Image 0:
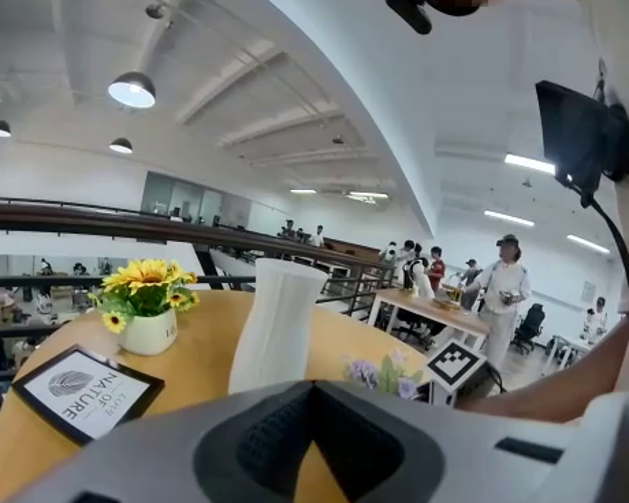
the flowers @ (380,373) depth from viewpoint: 0.28 m
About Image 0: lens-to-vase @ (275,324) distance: 0.19 m
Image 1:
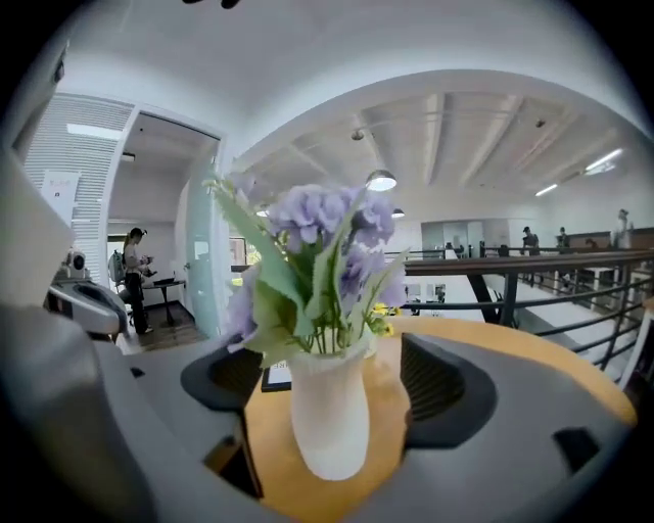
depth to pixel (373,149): 2.96 m
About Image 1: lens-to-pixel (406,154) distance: 3.30 m
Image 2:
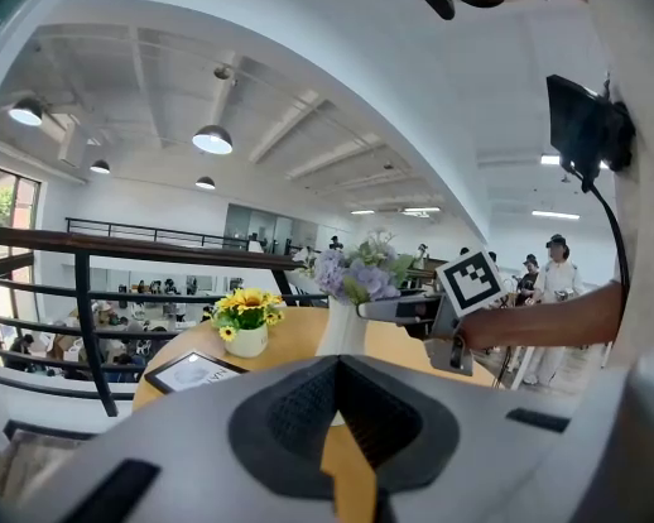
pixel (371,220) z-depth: 6.45 m
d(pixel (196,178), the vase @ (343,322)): 6.03 m
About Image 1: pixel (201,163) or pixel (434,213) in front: pixel (201,163)
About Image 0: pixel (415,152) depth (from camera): 2.58 m
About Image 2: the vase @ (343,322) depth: 0.28 m
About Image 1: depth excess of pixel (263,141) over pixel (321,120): 0.17 m
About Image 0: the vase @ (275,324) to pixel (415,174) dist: 3.16 m
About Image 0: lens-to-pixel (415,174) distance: 2.74 m
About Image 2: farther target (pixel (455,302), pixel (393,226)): pixel (393,226)
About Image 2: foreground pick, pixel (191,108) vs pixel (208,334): pixel (208,334)
